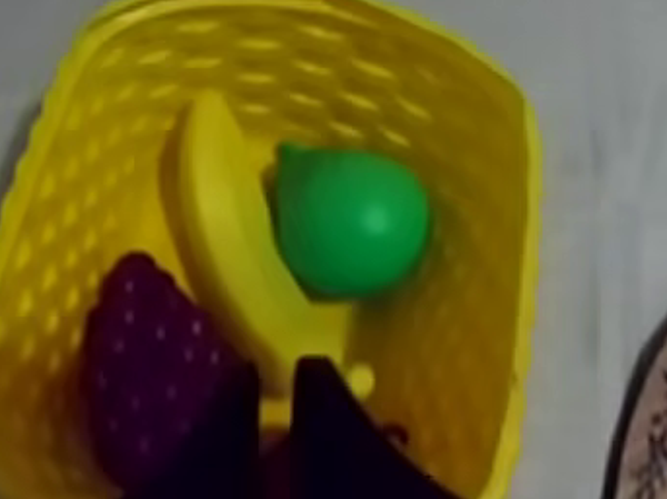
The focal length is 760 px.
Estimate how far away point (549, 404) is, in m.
0.359
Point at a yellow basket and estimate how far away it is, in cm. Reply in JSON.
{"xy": [337, 70], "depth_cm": 35.7}
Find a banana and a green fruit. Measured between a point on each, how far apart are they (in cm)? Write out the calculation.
Banana: at (282, 327), depth ≈ 33.4 cm
Green fruit: at (351, 195), depth ≈ 34.3 cm
Offset in the image plane ≈ 6.7 cm
Depth offset = 34.3 - 33.4 = 0.9 cm
Total distance = √(offset in the image plane² + depth offset²) = √(6.7² + 0.9²) = 6.8 cm
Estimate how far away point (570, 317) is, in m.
0.381
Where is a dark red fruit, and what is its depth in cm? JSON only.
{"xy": [160, 358], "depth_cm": 30.4}
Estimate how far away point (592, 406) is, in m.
0.358
